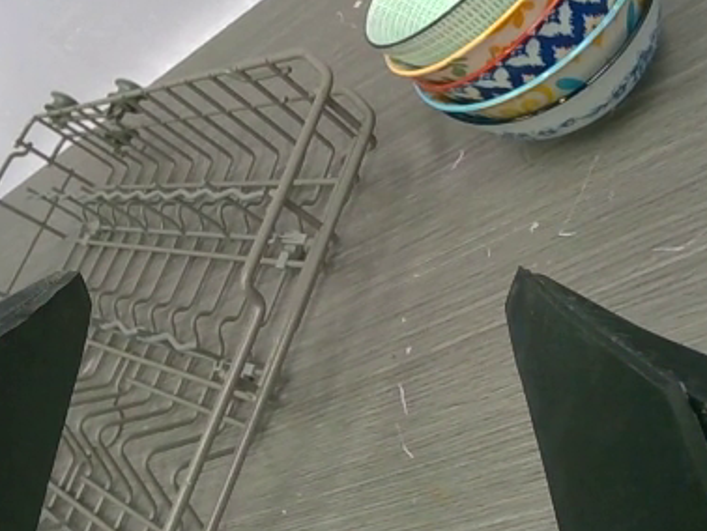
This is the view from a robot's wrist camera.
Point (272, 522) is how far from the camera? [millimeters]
381 millimeters from the camera.
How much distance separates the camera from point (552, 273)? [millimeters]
340 millimeters, roughly.
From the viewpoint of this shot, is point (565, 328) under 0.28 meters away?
Yes
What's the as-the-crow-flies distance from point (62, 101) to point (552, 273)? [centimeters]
Just about 48.6 centimeters.
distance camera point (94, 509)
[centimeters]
The depth is 48.3 centimeters.
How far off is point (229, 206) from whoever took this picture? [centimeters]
54.6 centimeters, roughly.
